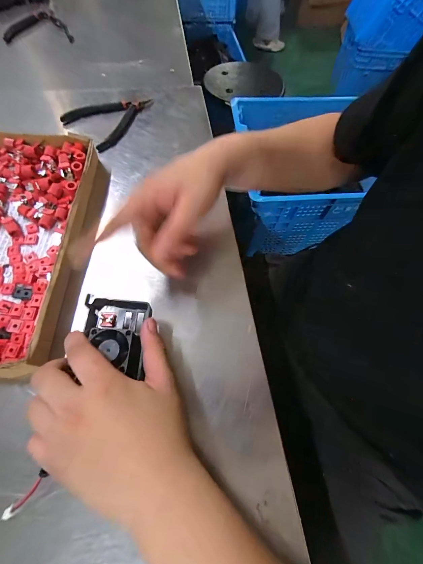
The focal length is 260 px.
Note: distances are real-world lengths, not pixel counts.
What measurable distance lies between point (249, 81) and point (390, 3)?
102.1 cm

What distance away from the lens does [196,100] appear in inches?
18.36

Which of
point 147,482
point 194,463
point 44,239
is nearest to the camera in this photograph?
point 147,482

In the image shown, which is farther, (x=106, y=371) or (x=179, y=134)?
(x=179, y=134)

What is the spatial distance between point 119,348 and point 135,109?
41.1 cm

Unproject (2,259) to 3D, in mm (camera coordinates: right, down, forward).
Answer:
(-253, -27, 315)

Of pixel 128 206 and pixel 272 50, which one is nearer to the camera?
pixel 128 206

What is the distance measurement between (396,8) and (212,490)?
2.11 m

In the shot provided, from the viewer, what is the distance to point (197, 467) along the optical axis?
18.9 centimetres

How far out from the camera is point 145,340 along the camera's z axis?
24.1 centimetres

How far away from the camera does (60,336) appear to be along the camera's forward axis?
284 millimetres

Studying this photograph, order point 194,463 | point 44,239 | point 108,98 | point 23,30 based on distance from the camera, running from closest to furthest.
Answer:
point 194,463 < point 44,239 < point 108,98 < point 23,30

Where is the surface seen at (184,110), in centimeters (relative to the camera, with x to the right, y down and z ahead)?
(-4.8, -30.1, 45.6)

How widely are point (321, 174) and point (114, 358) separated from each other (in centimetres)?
34.5

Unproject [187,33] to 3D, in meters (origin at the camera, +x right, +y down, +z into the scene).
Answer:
(-0.133, -1.354, 1.420)

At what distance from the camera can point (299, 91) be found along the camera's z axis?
1585 mm

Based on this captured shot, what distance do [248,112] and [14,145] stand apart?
0.68 m

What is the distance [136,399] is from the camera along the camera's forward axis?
0.20 m

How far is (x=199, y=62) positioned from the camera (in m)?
1.50

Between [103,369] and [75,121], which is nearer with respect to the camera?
[103,369]

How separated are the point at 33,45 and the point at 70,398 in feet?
2.30

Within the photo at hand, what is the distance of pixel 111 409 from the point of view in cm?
19.1

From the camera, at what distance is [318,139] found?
339 mm
